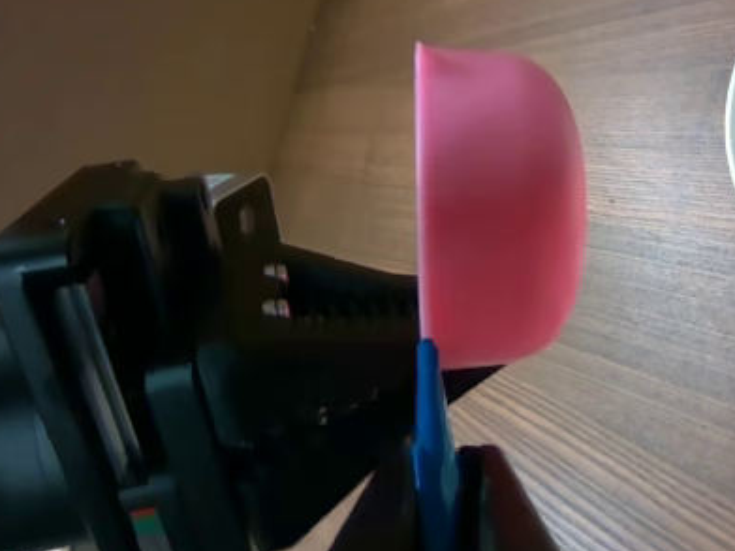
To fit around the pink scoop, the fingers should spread 1.2 inches.
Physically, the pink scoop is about 2.4 inches in length.
